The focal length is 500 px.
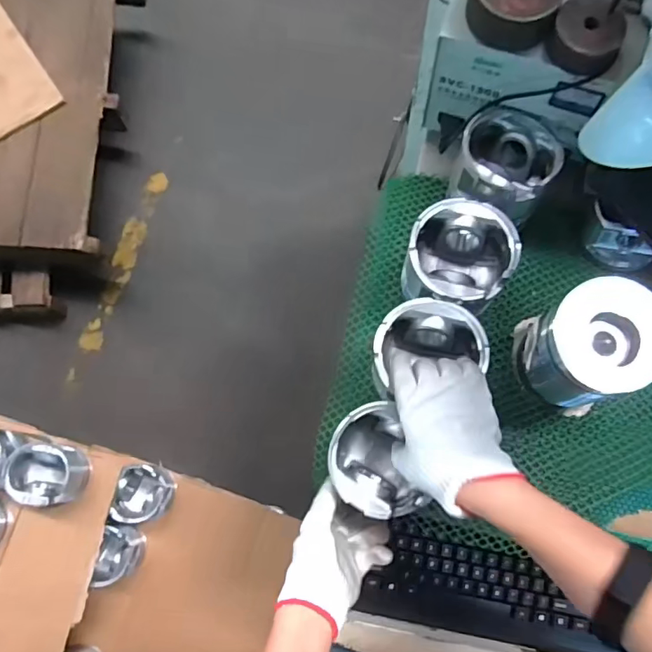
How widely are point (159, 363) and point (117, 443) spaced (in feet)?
0.881

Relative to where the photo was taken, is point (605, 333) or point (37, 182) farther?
point (37, 182)

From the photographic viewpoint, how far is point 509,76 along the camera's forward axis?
0.582 metres

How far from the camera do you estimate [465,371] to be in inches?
18.38

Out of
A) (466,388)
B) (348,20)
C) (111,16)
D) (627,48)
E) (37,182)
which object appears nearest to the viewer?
(466,388)

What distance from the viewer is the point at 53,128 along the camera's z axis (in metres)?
1.373

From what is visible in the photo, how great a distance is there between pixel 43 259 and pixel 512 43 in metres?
1.242

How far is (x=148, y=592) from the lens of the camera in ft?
3.324

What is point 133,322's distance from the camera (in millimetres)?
1543

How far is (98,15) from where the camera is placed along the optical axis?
1491 mm

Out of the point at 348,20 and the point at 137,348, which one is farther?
the point at 348,20

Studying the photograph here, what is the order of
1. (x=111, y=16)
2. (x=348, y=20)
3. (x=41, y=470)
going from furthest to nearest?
(x=348, y=20), (x=111, y=16), (x=41, y=470)

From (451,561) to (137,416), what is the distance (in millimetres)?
1194

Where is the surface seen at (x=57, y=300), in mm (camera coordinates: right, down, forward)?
(-714, -50, 1420)

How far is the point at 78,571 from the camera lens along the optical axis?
100.7cm

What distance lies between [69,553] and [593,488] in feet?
3.238

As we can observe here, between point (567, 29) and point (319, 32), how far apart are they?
5.101ft

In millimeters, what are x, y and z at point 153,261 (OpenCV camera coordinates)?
(-505, -170, 1573)

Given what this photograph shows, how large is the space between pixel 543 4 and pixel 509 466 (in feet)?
1.462

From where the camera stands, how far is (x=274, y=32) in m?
1.930

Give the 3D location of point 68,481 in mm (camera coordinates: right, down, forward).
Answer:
(-458, 287, 897)

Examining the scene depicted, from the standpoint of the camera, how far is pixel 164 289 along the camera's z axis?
1597 millimetres

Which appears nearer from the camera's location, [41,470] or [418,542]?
[418,542]
